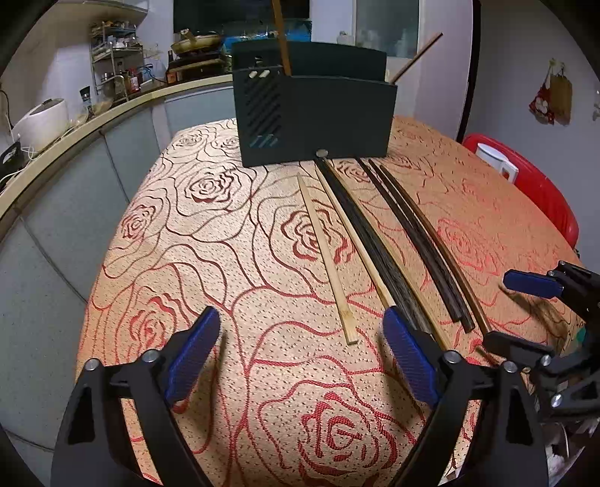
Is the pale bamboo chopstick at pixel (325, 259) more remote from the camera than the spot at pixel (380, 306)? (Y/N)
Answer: Y
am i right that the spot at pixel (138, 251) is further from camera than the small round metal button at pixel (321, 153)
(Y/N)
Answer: N
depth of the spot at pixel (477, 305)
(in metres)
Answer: Approx. 0.13m
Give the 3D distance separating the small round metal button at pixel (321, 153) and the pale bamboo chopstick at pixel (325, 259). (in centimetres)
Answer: Approx. 18cm
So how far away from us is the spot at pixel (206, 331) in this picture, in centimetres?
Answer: Approx. 10cm
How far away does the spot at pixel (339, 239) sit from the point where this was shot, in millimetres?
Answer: Approx. 184mm
